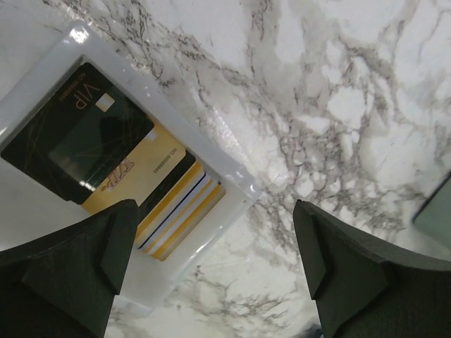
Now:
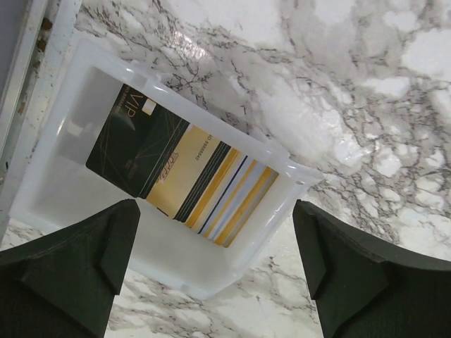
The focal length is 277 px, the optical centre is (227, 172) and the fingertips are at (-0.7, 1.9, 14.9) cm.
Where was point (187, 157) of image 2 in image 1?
[144, 168]
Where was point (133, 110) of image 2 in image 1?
[84, 101]
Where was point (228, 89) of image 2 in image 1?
[188, 99]
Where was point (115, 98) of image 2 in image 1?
[64, 83]
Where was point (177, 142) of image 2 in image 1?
[132, 148]
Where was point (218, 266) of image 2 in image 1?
[155, 280]
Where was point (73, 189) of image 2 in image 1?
out of view
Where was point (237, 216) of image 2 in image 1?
[179, 231]
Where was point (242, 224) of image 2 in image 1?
[182, 239]
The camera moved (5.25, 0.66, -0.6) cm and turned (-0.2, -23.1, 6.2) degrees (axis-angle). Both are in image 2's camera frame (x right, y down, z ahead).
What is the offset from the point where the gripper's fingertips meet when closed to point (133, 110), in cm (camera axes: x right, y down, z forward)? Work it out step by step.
Match in image 1: (84, 101)
Lens distortion: small
Corrected for the turn = (84, 101) rotated by (0.2, 23.1, -6.2) degrees = (201, 116)
Parallax in x = 201 - 133 = 68 px
Pixels from centre = 201 - 227 = -26 px
Depth = (focal length * move right - pixels from centre * move ahead) / parallax = (277 * 5.25 - (-26) * (-0.6)) / 68 = (1454.25 - 15.6) / 68 = 1438.65 / 68 = 21.2 cm
Right of the camera = (x - centre x) * depth / focal length = (133 - 227) * 21.2 / 277 = -7.2 cm
Down from the camera = (y - centre y) * depth / focal length = (110 - 172) * 21.2 / 277 = -4.7 cm
Offset = (right, down, depth) - fingertips = (-7.2, -4.7, 21.2) - (-0.7, 1.9, 14.9) = (-6.5, -6.6, 6.3) cm
Between the fingers? no
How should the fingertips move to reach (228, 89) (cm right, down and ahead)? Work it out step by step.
Match in image 1: (188, 99)
Lens distortion: small
Corrected for the turn = (188, 99) rotated by (0.2, 23.1, -6.2) degrees = (293, 95)
Parallax in x = 293 - 228 = 65 px
Pixels from centre = 293 - 227 = 66 px
Depth = (focal length * move right - pixels from centre * move ahead) / parallax = (277 * 5.25 - 66 * (-0.6)) / 65 = (1454.25 - (-39.6)) / 65 = 1493.85 / 65 = 23.0 cm
Right of the camera = (x - centre x) * depth / focal length = (228 - 227) * 23.0 / 277 = 0.1 cm
Down from the camera = (y - centre y) * depth / focal length = (89 - 172) * 23.0 / 277 = -6.9 cm
Offset = (right, down, depth) - fingertips = (0.1, -6.9, 23.0) - (-0.7, 1.9, 14.9) = (0.8, -8.8, 8.1) cm
Between the fingers? no
